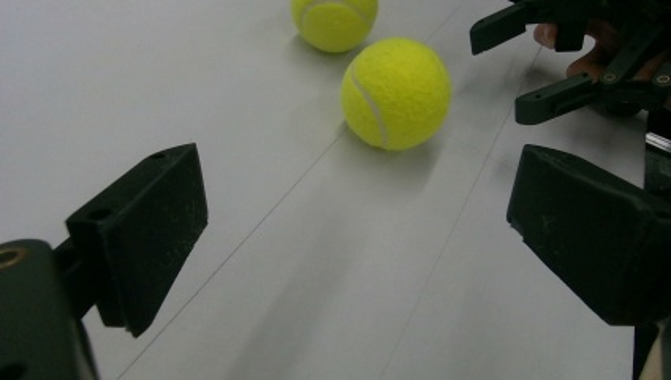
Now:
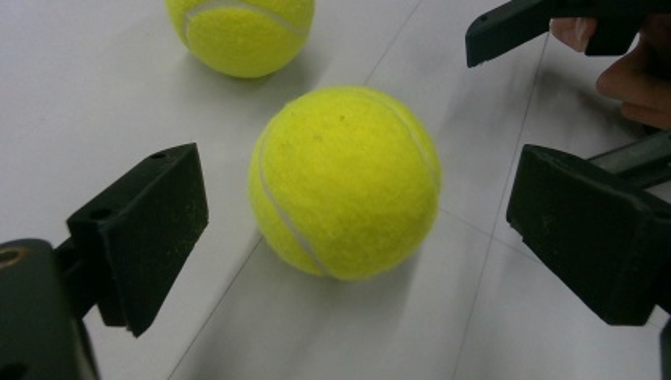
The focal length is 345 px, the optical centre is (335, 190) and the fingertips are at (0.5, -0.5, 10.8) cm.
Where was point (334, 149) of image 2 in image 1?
[395, 57]
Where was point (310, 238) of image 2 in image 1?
[378, 103]
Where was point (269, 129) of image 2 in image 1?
[357, 56]
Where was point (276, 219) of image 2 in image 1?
[360, 97]
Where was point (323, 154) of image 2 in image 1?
[389, 59]
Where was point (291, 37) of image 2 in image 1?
[364, 24]
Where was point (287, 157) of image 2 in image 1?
[370, 62]
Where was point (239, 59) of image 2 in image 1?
[333, 35]
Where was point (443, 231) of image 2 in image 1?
[454, 149]
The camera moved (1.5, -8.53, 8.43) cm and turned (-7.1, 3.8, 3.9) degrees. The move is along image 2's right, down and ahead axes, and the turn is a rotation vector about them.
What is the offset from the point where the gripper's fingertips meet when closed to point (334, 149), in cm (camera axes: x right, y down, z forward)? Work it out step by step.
Same point in image 1: (395, 57)
Lens distortion: small
Corrected for the turn = (395, 57) rotated by (7.1, -3.8, -3.9) degrees = (363, 3)
Parallax in y = 3 - 149 = -146 px
Pixels from centre = 3 - 190 = -187 px
Depth = (focal length * move down - pixels from centre * move ahead) / parallax = (345 * (-8.53) - (-187) * 8.43) / (-146) = (-2942.85 - (-1576.41)) / (-146) = -1366.44 / (-146) = 9.4 cm
Right of the camera = (x - centre x) * depth / focal length = (334 - 335) * 9.4 / 345 = 0.0 cm
Down from the camera = (y - centre y) * depth / focal length = (149 - 190) * 9.4 / 345 = -1.1 cm
Offset = (right, down, depth) - fingertips = (0.0, -1.1, 9.4) - (0.5, -0.5, 10.8) = (-0.5, -0.6, -1.4) cm
Between the fingers? maybe
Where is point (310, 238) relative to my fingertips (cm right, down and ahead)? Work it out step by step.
Same point in image 1: (378, 103)
Lens distortion: small
Corrected for the turn = (378, 103) rotated by (7.1, -3.8, -3.9) degrees = (348, 54)
Parallax in y = 54 - 238 = -184 px
Pixels from centre = 54 - 190 = -136 px
Depth = (focal length * move down - pixels from centre * move ahead) / parallax = (345 * (-8.53) - (-136) * 8.43) / (-184) = (-2942.85 - (-1146.48)) / (-184) = -1796.37 / (-184) = 9.8 cm
Right of the camera = (x - centre x) * depth / focal length = (310 - 335) * 9.8 / 345 = -0.7 cm
Down from the camera = (y - centre y) * depth / focal length = (238 - 190) * 9.8 / 345 = 1.4 cm
Offset = (right, down, depth) - fingertips = (-0.7, 1.4, 9.8) - (0.5, -0.5, 10.8) = (-1.2, 1.9, -1.0) cm
Between the fingers? maybe
